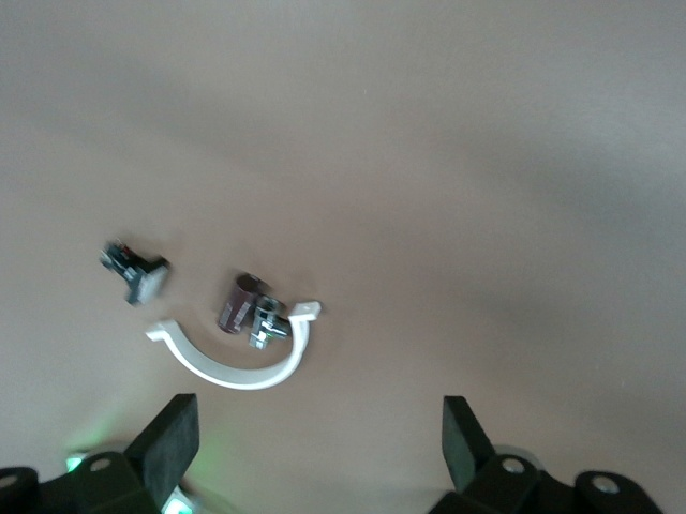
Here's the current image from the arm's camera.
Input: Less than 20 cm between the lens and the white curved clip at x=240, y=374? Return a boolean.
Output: False
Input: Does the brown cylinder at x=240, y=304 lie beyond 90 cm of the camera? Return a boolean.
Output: False
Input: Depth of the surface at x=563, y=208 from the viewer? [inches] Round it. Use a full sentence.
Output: Looking through the camera, the surface at x=563, y=208 is about 14 in away.
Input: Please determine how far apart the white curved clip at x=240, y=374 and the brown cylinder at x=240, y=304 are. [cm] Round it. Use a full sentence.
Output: The direct distance between the white curved clip at x=240, y=374 and the brown cylinder at x=240, y=304 works out to 12 cm.
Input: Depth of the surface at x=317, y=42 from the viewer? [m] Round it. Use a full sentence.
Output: The surface at x=317, y=42 lies at roughly 0.32 m from the camera.
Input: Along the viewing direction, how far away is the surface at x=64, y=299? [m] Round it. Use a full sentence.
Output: The surface at x=64, y=299 has a depth from the camera of 0.48 m.
